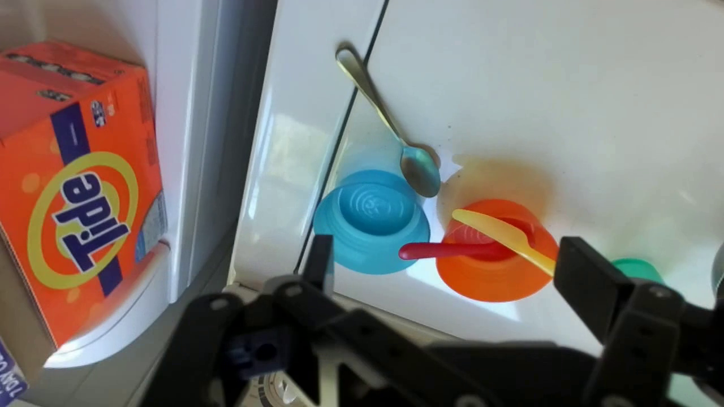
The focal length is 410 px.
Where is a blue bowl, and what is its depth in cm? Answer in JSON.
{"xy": [370, 213], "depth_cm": 45.7}
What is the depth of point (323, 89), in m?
0.383
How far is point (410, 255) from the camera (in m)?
0.394
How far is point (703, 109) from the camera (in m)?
0.339
